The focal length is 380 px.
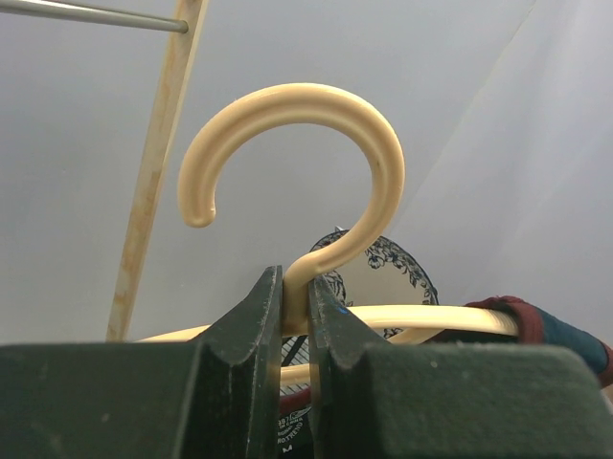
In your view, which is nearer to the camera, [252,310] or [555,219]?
[252,310]

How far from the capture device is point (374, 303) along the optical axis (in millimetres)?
561

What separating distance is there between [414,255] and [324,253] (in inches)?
33.27

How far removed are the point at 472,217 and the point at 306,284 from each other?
2.545 feet

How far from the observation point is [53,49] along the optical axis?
0.382 meters

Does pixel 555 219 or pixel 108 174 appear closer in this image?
pixel 108 174

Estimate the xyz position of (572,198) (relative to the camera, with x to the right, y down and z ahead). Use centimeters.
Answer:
(49.0, -6.2, 66.5)

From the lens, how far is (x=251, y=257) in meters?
0.736

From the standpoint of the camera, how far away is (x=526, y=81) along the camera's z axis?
2.351ft

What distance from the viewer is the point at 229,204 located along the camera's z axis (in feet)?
2.060

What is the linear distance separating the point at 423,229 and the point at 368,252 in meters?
0.422

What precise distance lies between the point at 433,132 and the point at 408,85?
15.5 cm

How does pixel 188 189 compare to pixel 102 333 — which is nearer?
pixel 188 189

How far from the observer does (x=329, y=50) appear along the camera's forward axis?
55.8 centimetres

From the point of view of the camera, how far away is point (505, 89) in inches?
29.41

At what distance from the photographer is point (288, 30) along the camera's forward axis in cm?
50.8

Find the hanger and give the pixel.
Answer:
(314,103)

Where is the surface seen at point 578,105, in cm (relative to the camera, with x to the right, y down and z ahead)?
(49.1, -22.4, 65.2)
